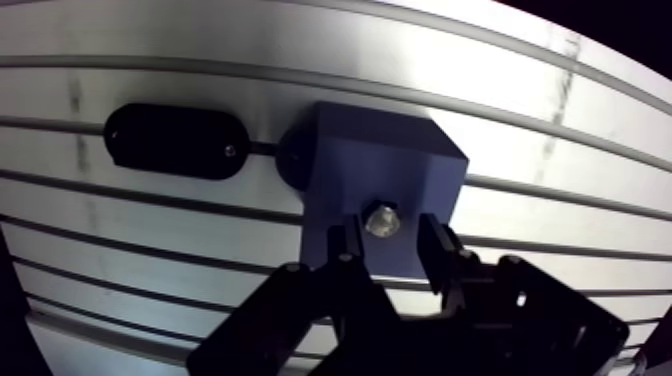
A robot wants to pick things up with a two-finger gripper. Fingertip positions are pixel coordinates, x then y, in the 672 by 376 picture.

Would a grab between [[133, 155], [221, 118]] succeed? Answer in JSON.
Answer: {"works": false, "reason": "too_narrow"}

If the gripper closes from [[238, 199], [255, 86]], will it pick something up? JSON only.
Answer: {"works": false, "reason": "slips"}

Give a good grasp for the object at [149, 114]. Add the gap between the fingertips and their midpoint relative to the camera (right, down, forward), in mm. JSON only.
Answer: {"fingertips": [[169, 185], [181, 85]], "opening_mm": 73, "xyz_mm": [-97, -36, 240]}

